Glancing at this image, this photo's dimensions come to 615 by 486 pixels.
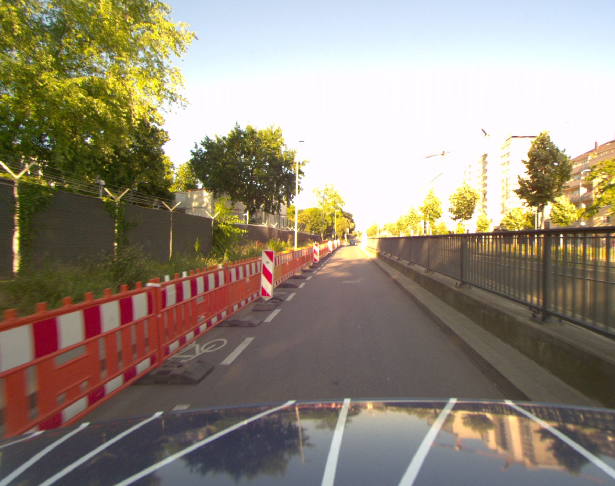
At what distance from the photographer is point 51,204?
740 cm

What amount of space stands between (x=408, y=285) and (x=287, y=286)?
4.19 m

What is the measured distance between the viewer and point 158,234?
10990 mm

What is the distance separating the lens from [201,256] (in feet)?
45.4

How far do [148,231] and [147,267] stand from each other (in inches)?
73.3

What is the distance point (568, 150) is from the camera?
1244 centimetres

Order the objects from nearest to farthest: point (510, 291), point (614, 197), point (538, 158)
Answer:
point (510, 291) < point (538, 158) < point (614, 197)

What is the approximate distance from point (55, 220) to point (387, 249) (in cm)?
1365

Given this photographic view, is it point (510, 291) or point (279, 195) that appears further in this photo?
point (279, 195)

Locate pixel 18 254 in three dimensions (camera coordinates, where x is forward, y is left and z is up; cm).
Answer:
(677, 541, -21)

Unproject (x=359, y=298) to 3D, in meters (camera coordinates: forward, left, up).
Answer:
(8.19, -1.46, -1.48)

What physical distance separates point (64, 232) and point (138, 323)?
558cm

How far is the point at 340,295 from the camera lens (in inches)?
351

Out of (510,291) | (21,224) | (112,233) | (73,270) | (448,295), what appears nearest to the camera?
(510,291)

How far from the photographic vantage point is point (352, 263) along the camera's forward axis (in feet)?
64.8

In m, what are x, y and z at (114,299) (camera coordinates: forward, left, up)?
(7.79, 4.28, -1.29)

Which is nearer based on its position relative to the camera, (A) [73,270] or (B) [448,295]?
(B) [448,295]

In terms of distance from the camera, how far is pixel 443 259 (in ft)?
21.4

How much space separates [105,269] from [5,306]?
2.17 m

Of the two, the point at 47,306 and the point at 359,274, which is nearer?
the point at 47,306

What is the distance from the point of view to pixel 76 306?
249 inches

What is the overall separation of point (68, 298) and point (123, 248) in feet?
11.4

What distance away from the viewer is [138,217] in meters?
10.1
